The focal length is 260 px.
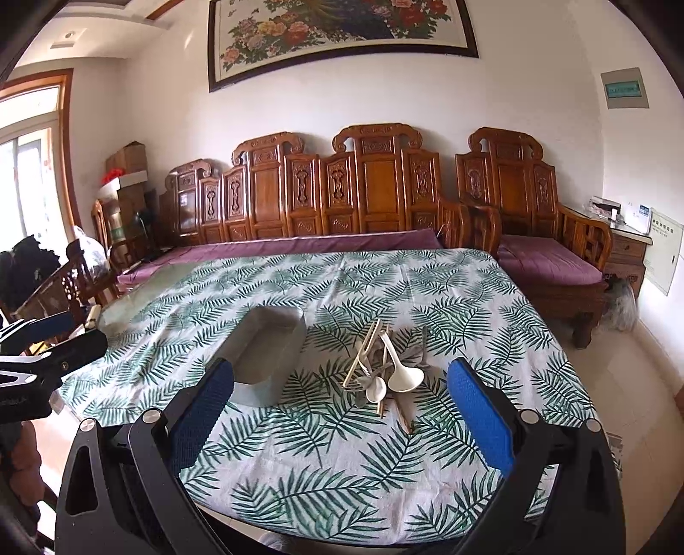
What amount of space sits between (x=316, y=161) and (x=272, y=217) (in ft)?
1.461

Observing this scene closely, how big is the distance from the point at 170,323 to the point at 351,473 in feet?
1.915

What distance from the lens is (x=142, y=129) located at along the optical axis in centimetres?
152.5

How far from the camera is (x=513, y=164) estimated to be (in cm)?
119.0

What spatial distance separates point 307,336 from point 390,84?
151.4 cm

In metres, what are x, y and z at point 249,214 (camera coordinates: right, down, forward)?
(-0.594, -0.487, 1.612)

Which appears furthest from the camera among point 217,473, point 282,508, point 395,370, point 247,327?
point 247,327

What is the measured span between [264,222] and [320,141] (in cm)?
62.1

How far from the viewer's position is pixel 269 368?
0.437 metres

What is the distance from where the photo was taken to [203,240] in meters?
1.727

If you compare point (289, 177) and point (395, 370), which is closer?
point (395, 370)

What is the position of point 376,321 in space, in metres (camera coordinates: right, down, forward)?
(0.072, 0.067, 0.523)

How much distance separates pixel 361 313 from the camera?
56.7 centimetres

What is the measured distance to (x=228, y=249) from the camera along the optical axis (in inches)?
59.68

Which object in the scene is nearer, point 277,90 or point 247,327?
point 247,327

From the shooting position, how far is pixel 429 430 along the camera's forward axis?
29.9cm

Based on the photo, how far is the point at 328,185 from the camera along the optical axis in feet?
4.823

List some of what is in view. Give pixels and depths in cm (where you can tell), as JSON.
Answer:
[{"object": "matching armchair", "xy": [534, 213], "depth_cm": 122.8}, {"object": "small wooden side table", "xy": [629, 252]}, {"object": "leaf-print cloth", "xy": [342, 299], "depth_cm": 63.0}, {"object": "carved wooden sofa", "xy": [324, 197], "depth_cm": 149.1}, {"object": "framed flower painting", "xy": [342, 33]}]
